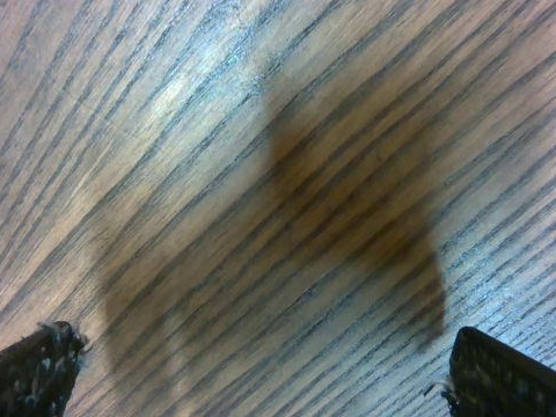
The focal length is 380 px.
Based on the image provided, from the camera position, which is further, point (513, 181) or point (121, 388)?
point (121, 388)

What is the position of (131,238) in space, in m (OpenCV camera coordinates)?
(-0.041, 0.008, 0.105)

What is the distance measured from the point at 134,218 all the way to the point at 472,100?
90 mm

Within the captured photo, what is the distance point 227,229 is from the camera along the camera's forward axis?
0.101 metres

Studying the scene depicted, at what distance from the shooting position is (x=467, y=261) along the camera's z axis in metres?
0.098

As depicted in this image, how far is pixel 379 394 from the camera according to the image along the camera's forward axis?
112 mm

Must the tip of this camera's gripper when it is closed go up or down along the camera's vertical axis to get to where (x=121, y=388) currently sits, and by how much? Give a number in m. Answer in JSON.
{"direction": "down", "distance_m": 0.024}

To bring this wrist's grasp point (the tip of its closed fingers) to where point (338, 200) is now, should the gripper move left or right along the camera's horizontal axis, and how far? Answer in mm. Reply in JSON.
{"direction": "right", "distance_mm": 17}

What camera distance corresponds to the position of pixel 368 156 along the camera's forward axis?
9.3cm

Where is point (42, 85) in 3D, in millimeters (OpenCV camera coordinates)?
(-61, -32, 95)

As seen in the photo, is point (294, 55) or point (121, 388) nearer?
point (294, 55)

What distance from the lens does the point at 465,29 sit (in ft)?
0.273

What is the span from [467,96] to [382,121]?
0.77 inches

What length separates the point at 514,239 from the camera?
0.095m

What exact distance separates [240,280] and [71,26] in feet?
0.256

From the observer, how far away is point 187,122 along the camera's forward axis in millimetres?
94

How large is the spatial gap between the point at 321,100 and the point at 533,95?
0.158ft

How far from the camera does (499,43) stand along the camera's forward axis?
0.274 feet

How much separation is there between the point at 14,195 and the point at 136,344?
56mm

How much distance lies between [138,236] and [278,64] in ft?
0.195

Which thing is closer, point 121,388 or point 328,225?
point 328,225

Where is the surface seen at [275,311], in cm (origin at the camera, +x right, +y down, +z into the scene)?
(-0.1, 2.9, 10.7)

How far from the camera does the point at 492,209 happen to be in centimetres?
9.4

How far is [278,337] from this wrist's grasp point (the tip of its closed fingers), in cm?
1.5

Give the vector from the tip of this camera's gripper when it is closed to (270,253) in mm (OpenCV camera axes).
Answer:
(0, -22, 7)
